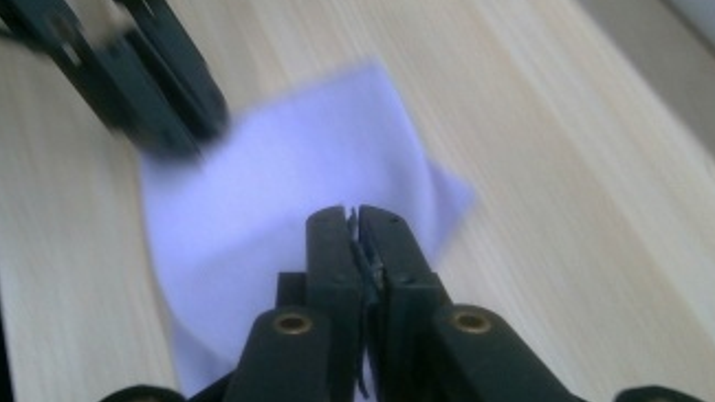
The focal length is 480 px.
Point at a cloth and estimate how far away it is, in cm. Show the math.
Position in the image: (320, 152)
Edges: (159, 281), (415, 138)
Size in pixels = √((415 − 159)² + (281 − 138)²) = 293 px
Actual size ≈ 9.6 cm
Distance from the camera = focal length × actual size ÷ size in pixels = 480 × 9.6 ÷ 293 = 15.7 cm
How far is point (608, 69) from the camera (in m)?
0.176
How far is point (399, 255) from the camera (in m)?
0.076
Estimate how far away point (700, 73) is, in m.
0.175
